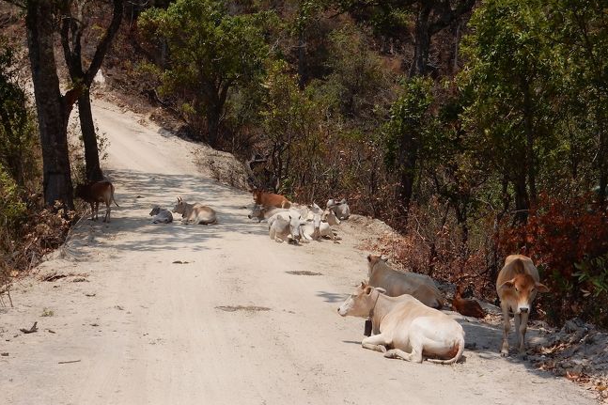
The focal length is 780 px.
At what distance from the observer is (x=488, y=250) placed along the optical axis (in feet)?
49.5

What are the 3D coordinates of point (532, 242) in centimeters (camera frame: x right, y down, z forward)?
(339, 60, 1156)

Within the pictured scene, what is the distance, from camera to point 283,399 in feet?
23.8

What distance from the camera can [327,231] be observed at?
17.9 metres

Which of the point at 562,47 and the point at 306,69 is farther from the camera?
the point at 306,69

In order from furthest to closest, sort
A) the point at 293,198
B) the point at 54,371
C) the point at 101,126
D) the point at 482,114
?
the point at 101,126 → the point at 293,198 → the point at 482,114 → the point at 54,371

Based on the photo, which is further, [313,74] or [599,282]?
[313,74]

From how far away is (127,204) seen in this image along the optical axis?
2120 cm

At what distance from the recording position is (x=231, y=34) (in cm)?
3167

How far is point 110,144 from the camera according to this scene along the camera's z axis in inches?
1233

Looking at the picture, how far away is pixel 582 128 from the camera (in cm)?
1644

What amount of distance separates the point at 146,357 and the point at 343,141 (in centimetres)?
1649

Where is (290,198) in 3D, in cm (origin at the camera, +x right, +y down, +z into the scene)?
(-40, -11, 2347)

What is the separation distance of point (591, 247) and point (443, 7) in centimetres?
1021

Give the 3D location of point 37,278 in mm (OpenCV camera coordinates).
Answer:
(-4385, 1251, 12794)

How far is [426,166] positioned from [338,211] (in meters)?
2.74

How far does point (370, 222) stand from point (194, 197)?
18.7 feet

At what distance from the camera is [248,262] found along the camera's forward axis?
14445 millimetres

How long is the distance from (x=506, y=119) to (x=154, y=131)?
2463 centimetres

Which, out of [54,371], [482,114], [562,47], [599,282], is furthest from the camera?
[482,114]

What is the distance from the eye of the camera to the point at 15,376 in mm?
7569

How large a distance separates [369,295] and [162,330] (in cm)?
266

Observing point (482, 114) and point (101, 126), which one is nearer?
point (482, 114)
